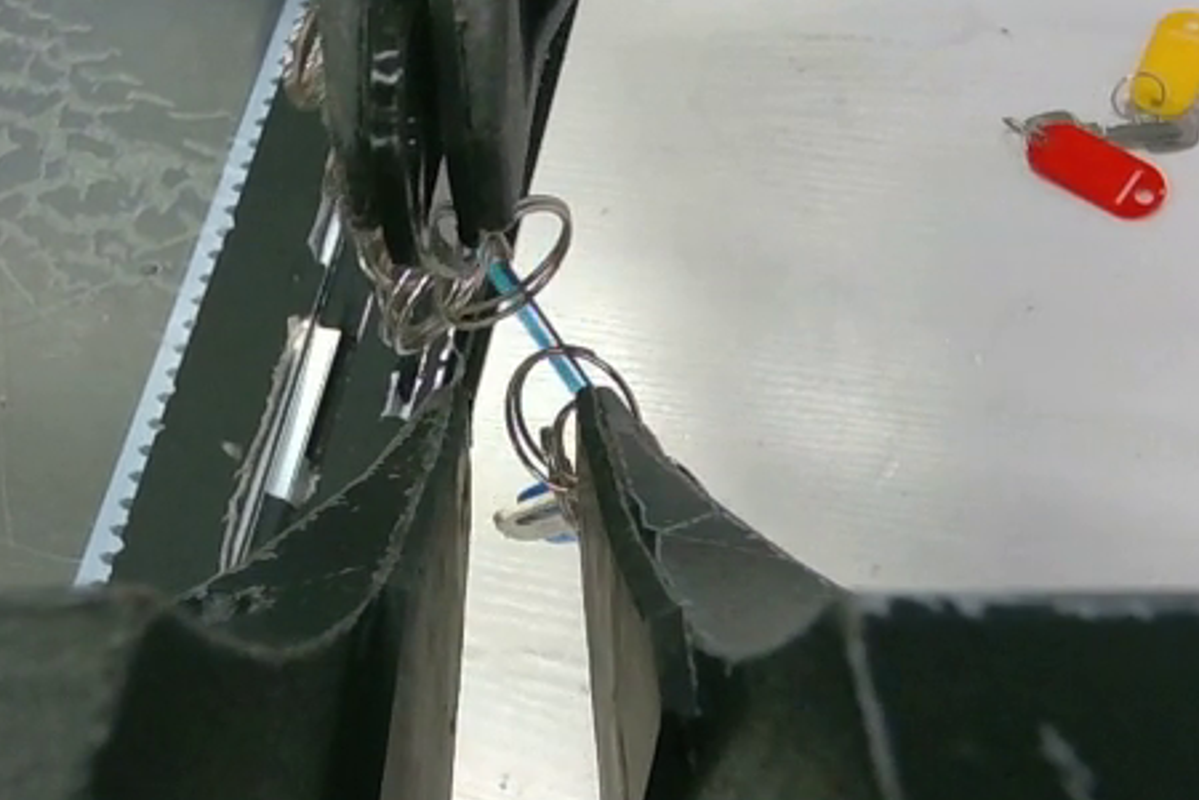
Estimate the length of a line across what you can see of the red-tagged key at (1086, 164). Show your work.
True span ≈ 5.0 cm
Edge pixels: (1029, 134), (1161, 204)
Span in the image = √((1161 − 1029)² + (204 − 134)²) = 149 px
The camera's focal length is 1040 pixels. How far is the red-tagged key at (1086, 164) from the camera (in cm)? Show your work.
Distance = focal length × true span ÷ span in the image = 1040 × 5.0 ÷ 149 = 34.9 cm
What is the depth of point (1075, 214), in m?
0.369
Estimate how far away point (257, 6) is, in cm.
49.7
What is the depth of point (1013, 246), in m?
0.370
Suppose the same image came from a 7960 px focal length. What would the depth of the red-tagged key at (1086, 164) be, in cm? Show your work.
Distance = focal length × true span ÷ span in the image = 7960 × 5.0 ÷ 149 = 267.1 cm
